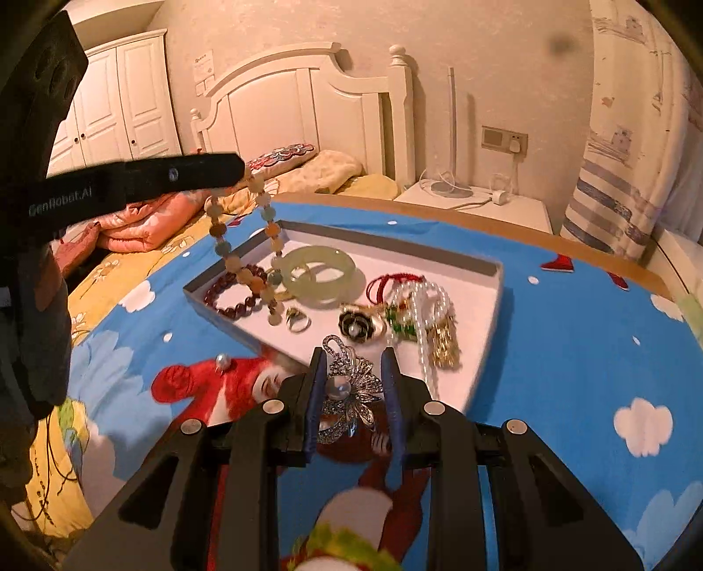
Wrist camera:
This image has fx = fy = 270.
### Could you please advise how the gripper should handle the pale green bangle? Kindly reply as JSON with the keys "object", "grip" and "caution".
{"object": "pale green bangle", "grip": "close gently on one side of the band", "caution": "use light force and avoid dropping it, as it may crack or chip"}

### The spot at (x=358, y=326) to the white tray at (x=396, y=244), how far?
11.8 cm

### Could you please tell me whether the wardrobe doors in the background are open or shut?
They are shut.

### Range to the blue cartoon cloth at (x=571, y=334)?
18.9 cm from the camera.

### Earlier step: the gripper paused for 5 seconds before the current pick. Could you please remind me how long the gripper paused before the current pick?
The gripper paused for 5 seconds.

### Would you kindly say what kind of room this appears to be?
A bedroom.

